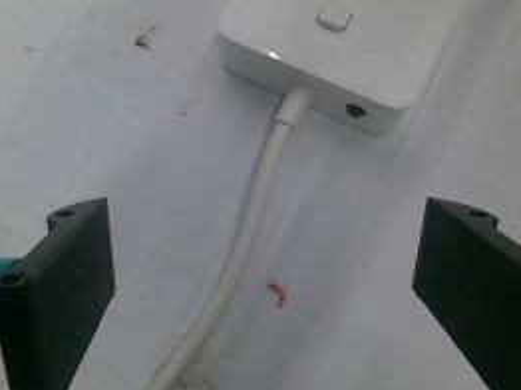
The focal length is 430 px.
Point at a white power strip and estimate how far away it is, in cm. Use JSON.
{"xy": [345, 38], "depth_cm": 17.0}
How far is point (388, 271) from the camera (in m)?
0.183
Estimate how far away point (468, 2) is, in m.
0.197
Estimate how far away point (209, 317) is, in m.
0.186
